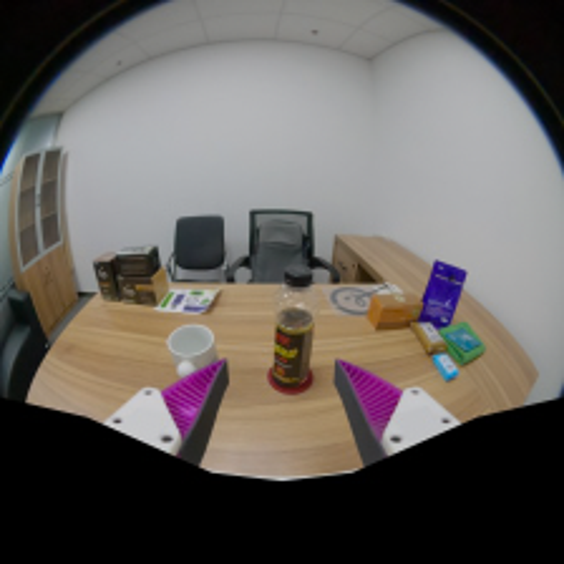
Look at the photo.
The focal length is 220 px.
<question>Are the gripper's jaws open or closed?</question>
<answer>The gripper is open.</answer>
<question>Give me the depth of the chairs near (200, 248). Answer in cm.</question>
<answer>147.5 cm</answer>
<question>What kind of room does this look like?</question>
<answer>An office or meeting room</answer>
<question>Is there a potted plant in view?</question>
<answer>No, there isn't</answer>
